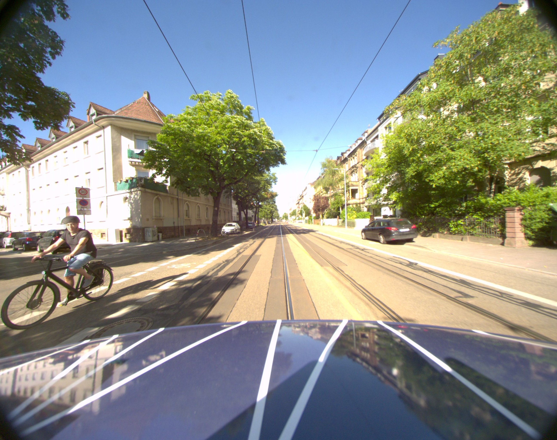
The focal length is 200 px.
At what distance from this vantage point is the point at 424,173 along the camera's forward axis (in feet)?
37.9

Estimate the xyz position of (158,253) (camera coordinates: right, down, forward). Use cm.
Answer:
(-689, 180, 1114)

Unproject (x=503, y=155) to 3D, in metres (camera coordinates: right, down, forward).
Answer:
(8.43, -2.50, 7.36)

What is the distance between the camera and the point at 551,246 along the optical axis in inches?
315

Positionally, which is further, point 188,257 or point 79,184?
point 79,184

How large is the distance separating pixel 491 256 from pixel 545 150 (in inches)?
275

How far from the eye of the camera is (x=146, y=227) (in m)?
15.2

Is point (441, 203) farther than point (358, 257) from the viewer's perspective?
Yes

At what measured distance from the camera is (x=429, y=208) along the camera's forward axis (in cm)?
1403

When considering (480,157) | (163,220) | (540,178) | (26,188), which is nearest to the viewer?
(480,157)

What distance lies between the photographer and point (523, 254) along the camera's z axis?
304 inches

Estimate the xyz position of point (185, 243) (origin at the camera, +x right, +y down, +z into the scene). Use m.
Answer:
(-7.31, 1.66, 15.28)

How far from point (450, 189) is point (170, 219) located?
21.3m

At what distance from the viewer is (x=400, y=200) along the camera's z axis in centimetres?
1476

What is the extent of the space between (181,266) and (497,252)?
13169mm

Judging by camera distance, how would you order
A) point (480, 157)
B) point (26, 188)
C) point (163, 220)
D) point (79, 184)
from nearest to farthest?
point (480, 157) < point (163, 220) < point (79, 184) < point (26, 188)

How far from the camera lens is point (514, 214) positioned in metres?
8.10

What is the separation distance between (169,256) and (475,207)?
1613 cm

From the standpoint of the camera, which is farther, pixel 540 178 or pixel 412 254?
pixel 540 178

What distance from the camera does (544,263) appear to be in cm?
648

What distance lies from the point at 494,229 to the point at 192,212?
80.7 feet

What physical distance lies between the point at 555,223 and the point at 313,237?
13.3 meters

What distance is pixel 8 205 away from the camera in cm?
2964
